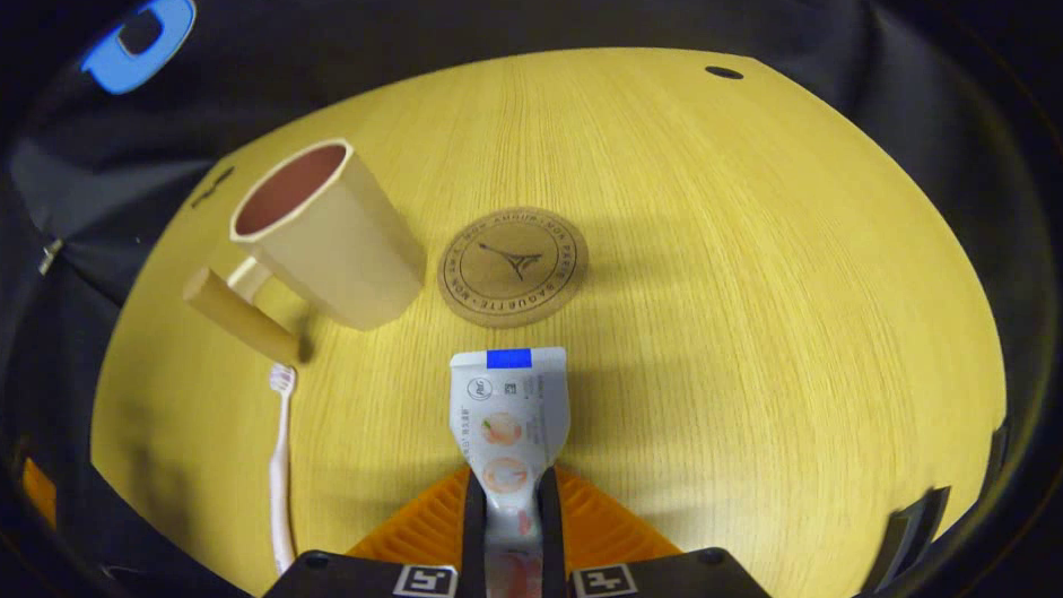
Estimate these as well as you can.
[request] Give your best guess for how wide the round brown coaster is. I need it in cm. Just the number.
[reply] 9.6
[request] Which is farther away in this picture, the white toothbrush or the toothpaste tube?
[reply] white toothbrush
